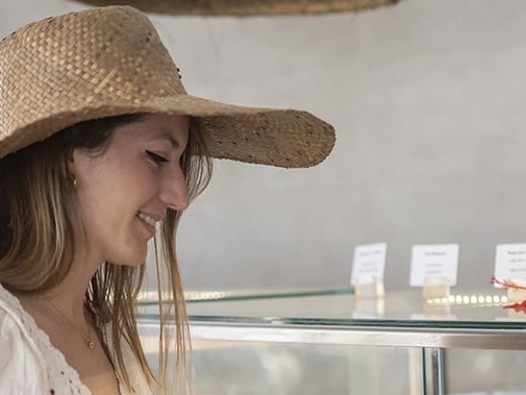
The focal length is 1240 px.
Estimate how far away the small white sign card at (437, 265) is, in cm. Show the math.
Opposite edges: (410, 265), (458, 265)
True size ~ 11.7 cm
Size in pixels = 458 - 410 = 48 px
Depth = focal length * true size / size in pixels = 1240 * 11.7 / 48 = 302.2 cm
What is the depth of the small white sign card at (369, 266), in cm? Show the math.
Opposite edges: (369, 244), (369, 284)
True size ~ 10.7 cm
Size in pixels = 284 - 244 = 40 px
Depth = focal length * true size / size in pixels = 1240 * 10.7 / 40 = 331.7 cm
